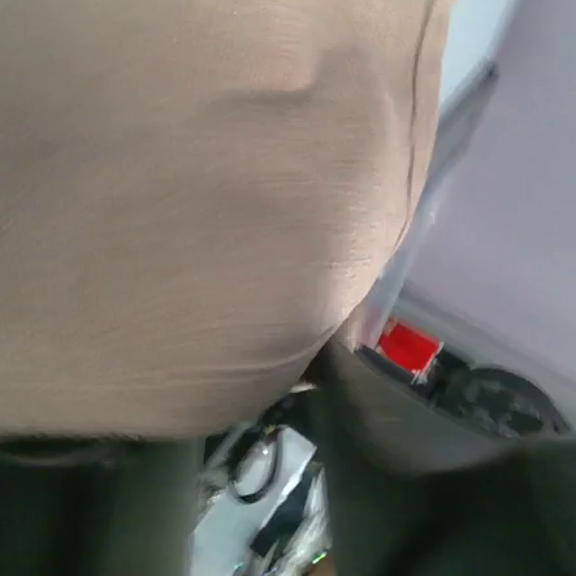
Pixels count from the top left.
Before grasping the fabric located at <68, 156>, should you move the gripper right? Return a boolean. False
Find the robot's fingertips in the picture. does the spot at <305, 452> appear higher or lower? Lower
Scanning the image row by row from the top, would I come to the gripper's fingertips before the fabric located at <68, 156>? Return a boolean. False
